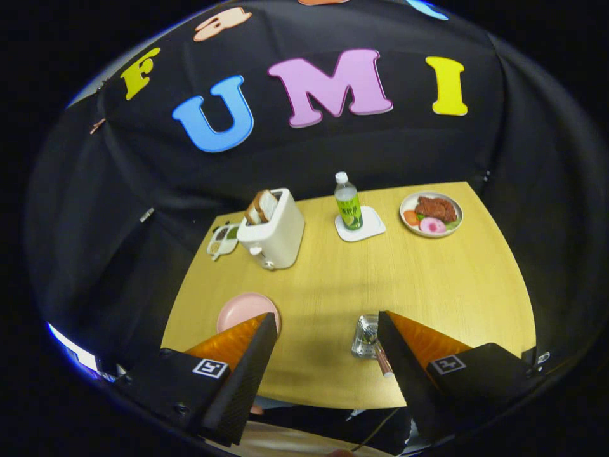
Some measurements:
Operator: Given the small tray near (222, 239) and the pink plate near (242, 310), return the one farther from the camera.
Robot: the small tray
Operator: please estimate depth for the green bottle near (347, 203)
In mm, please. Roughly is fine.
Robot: 529 mm
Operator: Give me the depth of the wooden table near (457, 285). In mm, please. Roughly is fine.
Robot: 374 mm
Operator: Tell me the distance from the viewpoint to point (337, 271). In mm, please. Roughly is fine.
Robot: 539 mm
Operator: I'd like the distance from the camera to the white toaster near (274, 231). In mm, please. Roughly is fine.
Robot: 516 mm
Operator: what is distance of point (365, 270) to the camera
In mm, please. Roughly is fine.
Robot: 512 mm
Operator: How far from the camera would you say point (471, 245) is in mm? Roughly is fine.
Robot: 428 mm
